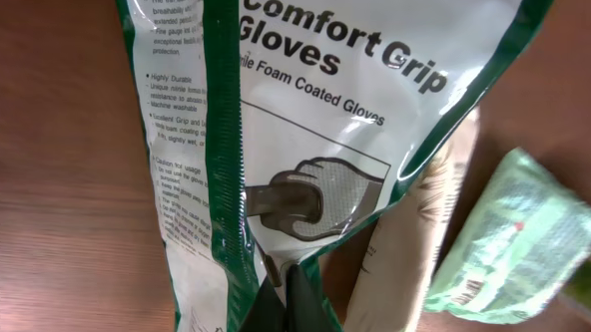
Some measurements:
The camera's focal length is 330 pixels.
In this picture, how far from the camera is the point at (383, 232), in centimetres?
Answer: 21.2
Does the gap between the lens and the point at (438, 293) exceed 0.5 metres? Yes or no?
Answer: no
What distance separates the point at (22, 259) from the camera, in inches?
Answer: 8.3
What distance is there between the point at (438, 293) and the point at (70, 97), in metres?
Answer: 0.281
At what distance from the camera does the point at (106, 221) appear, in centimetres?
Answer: 21.3
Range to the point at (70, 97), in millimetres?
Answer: 194
